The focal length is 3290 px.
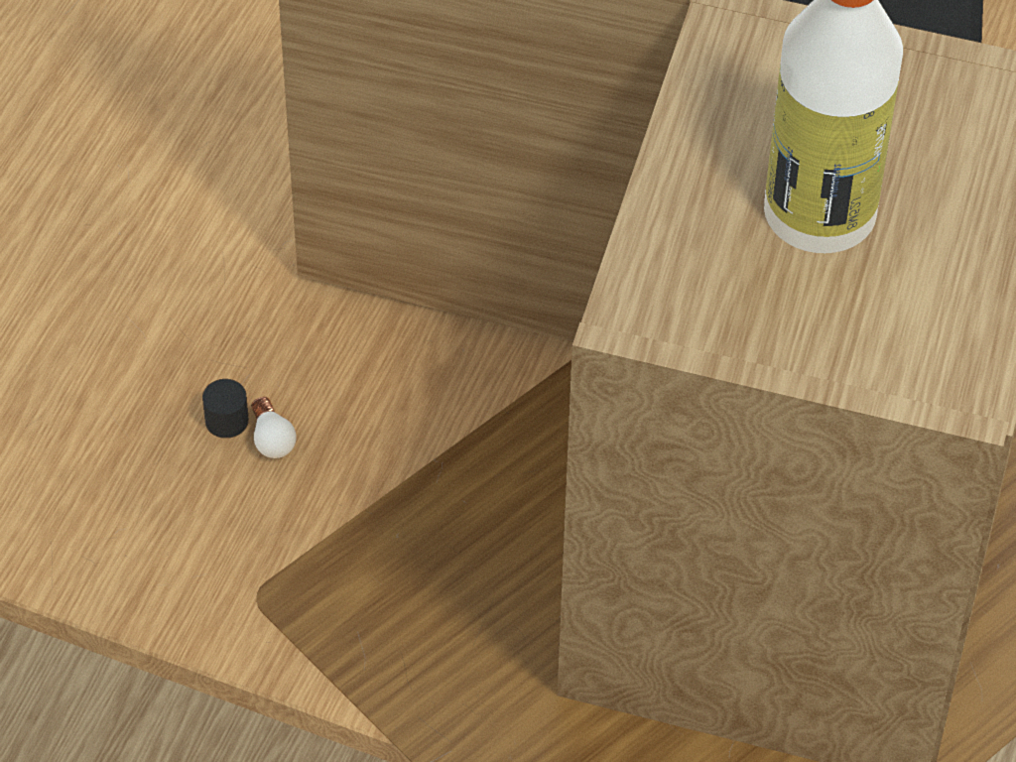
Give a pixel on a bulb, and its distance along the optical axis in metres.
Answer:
(272, 430), 2.237 metres

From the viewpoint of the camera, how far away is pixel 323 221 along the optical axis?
2284 mm

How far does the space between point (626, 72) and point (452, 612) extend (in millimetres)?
382

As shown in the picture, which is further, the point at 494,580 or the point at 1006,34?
the point at 1006,34

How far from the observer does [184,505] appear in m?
2.234

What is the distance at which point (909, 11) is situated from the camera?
2.436m

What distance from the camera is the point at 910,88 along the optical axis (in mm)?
1950

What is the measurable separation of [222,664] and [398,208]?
1.100 ft

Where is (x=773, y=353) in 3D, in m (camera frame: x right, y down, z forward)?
(0.148, -0.015, 1.835)

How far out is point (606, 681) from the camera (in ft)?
6.937

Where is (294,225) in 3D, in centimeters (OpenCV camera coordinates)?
(-14.9, -10.8, 229.8)

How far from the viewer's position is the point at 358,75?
2.148 m

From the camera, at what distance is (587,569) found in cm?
201.5

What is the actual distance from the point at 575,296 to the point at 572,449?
36.5 cm

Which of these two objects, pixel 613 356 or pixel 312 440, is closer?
pixel 613 356

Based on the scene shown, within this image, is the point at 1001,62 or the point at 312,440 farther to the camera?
the point at 312,440

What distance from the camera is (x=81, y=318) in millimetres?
2326

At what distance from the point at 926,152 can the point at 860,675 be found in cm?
33.2
